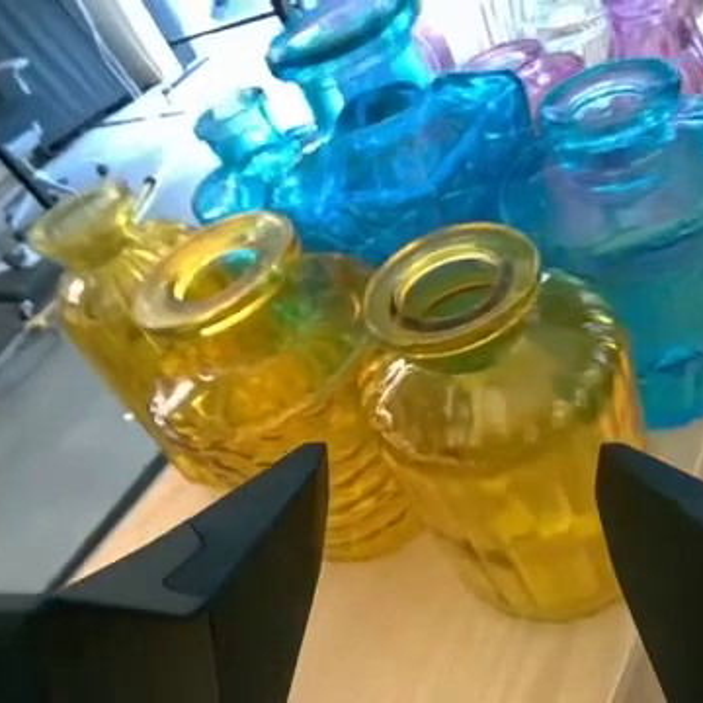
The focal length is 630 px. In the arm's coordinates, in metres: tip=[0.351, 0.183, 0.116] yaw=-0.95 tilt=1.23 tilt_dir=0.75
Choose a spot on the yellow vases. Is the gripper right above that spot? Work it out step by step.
Yellow vases: pixel (485, 391)
Going straight down, the gripper lands at: (551, 660)
Error right in the picture ~ 0.007 m (measured in the arm's xy plane; from this camera angle, the point appears left of the landing spot)
Error up in the picture ~ 0.015 m
Picture right, in the arm's axes = (cos(yaw), sin(yaw)) = (cos(-0.95), sin(-0.95)) = (0.582, -0.813)
Picture up, in the arm's axes = (-sin(yaw), cos(yaw)) = (0.813, 0.582)
Move = error right * picture right + error up * picture up = 0.007 * (0.582, -0.813) + 0.015 * (0.813, 0.582) = (0.016, 0.003) m
Target = tip + move = (0.351, 0.183) + (0.016, 0.003) = (0.367, 0.186) m
Length of the move = sqrt(0.016**2 + 0.003**2) = 0.016 m
Lined up (within 0.02 m)? 0.016 < 0.02, so yes
